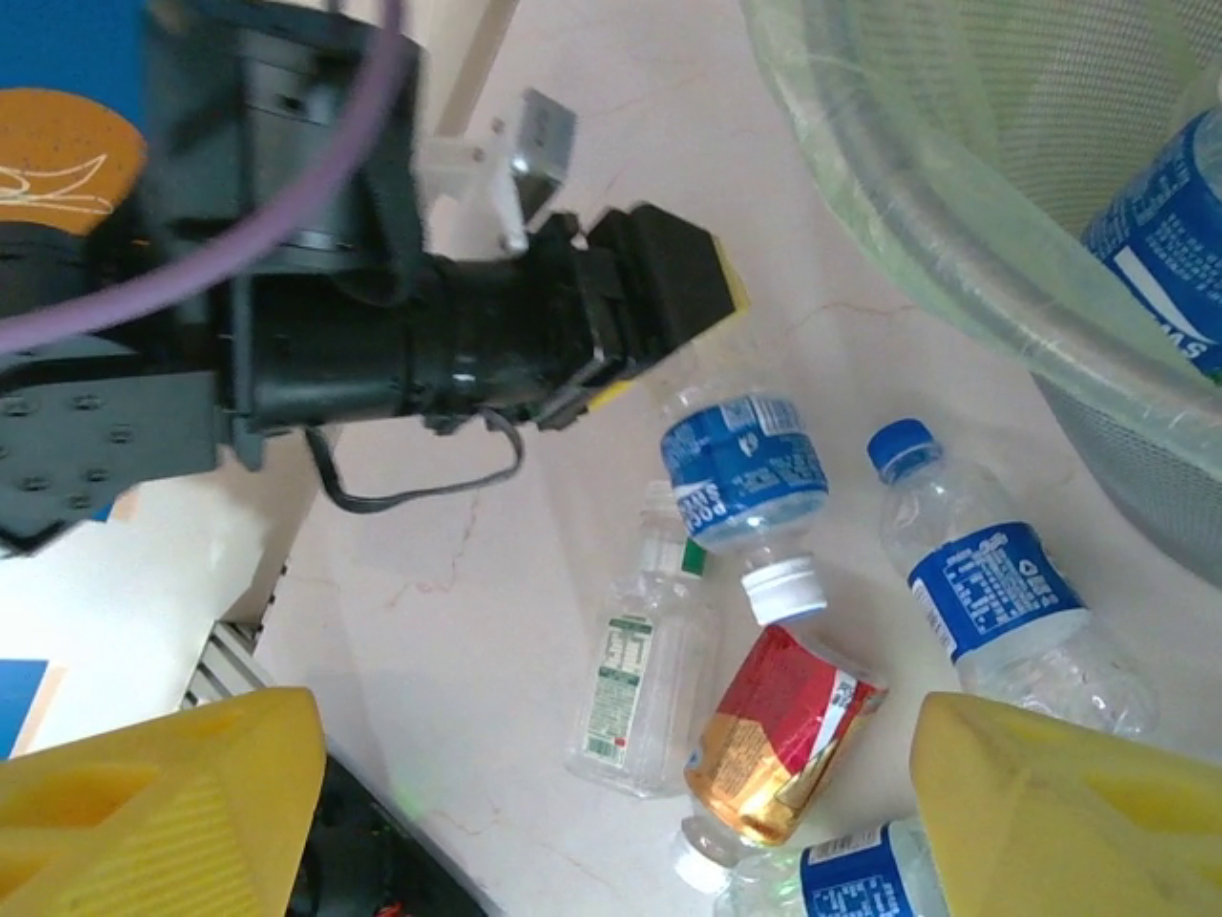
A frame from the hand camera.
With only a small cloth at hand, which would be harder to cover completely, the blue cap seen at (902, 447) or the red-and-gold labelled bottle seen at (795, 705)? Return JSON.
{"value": "the red-and-gold labelled bottle"}
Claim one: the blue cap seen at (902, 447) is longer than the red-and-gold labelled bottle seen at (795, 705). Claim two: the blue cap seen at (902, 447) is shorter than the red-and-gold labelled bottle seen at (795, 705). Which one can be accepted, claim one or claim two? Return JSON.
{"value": "claim two"}
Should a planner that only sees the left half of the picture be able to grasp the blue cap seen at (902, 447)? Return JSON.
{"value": "no"}
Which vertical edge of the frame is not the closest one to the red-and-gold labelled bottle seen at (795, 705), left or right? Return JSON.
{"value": "left"}
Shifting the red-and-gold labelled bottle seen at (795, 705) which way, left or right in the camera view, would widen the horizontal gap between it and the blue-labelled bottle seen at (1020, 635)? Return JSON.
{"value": "left"}
